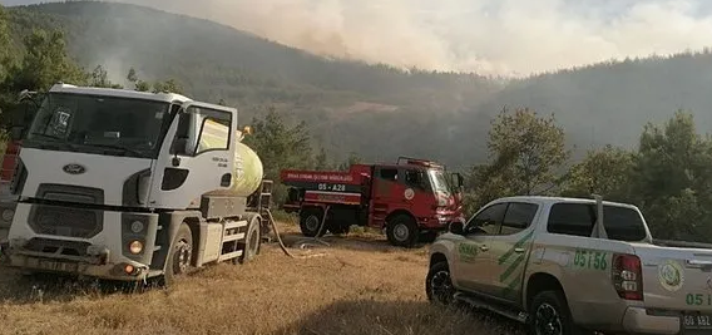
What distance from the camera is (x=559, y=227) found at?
7477 mm

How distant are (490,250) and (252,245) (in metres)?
6.92

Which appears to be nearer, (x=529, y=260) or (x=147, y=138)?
(x=529, y=260)

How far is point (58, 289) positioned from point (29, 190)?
57.4 inches

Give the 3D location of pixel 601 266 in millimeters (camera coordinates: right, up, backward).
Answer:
(2381, -962, -6297)

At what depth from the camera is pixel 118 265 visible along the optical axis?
853 cm

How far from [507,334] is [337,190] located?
15.3 meters

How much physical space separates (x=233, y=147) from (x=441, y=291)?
4.21 metres

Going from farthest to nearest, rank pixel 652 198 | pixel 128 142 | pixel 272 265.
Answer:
pixel 652 198, pixel 272 265, pixel 128 142

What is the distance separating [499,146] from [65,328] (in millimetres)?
34267

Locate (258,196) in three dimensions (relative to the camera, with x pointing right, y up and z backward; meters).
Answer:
(-2.30, -0.68, -15.36)

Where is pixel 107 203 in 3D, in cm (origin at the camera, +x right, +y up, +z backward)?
(-332, -49, -867)

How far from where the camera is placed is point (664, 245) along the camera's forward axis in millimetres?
7608

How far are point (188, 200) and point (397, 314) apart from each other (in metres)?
3.71

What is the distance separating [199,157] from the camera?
9782 mm

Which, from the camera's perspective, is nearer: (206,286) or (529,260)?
(529,260)

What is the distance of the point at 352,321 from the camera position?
7.32 metres

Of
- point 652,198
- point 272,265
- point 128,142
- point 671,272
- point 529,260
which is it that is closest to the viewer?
point 671,272

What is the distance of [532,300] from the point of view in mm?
7538

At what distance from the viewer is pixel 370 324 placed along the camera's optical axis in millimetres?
7136

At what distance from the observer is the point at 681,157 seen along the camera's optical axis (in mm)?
28109

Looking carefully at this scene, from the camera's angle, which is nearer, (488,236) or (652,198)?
(488,236)

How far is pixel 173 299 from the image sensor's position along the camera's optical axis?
8.57 m
